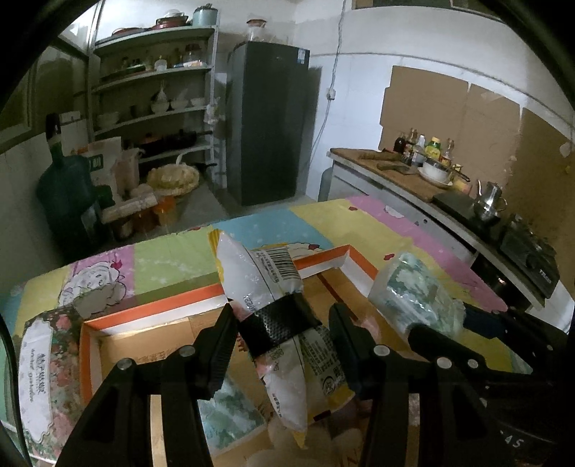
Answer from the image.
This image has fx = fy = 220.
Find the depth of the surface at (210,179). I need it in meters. 1.82
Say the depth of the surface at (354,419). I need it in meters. 0.13
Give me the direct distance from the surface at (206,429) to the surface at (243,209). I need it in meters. 1.91
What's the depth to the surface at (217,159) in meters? 1.92
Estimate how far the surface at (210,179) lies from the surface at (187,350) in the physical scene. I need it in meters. 1.98
